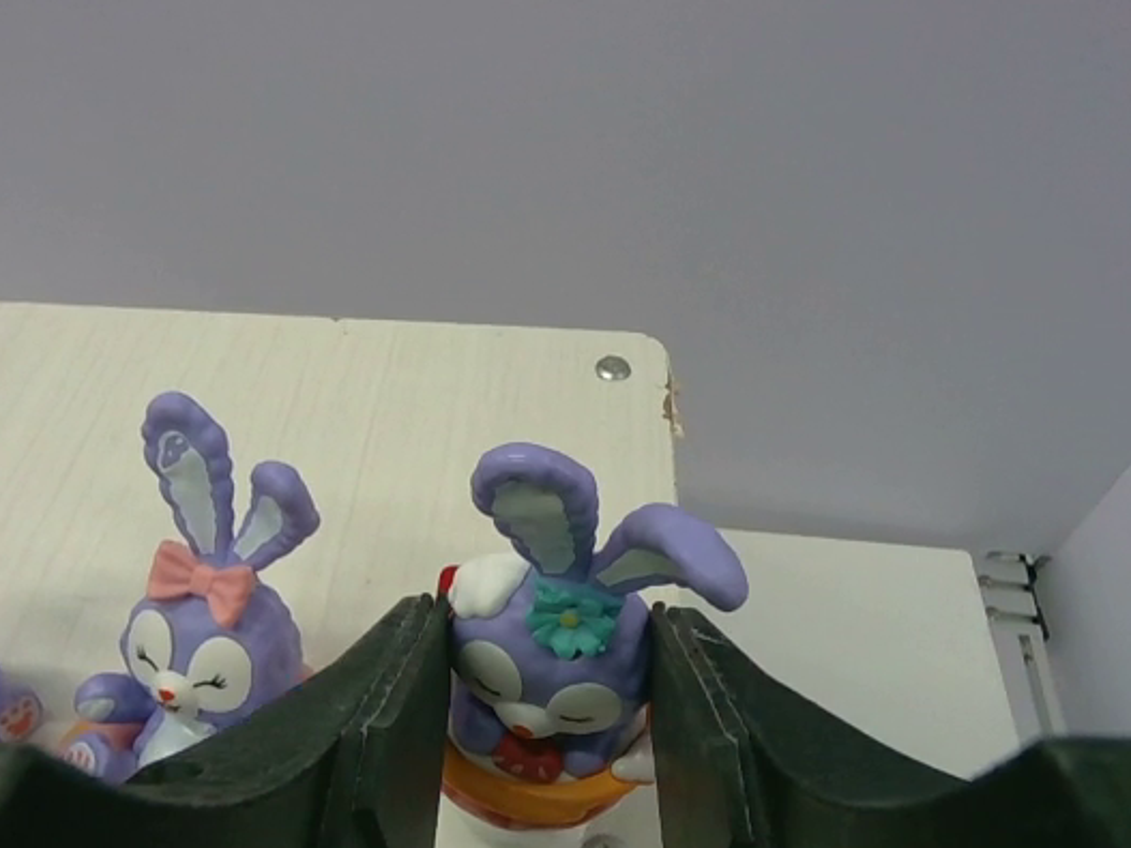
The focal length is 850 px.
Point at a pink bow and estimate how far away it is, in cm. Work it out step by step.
Location: (181, 576)
Endpoints: (153, 563), (247, 601)
Apparent span = sqrt((247 - 153)^2 + (601 - 563)^2) = 101 px
True span ≈ 2.1 cm
Depth = focal length * true span / apparent span = 850 * 2.1 / 101 = 17.7 cm
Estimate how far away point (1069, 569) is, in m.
0.660
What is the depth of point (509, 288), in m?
0.536
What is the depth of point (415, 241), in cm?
51.5
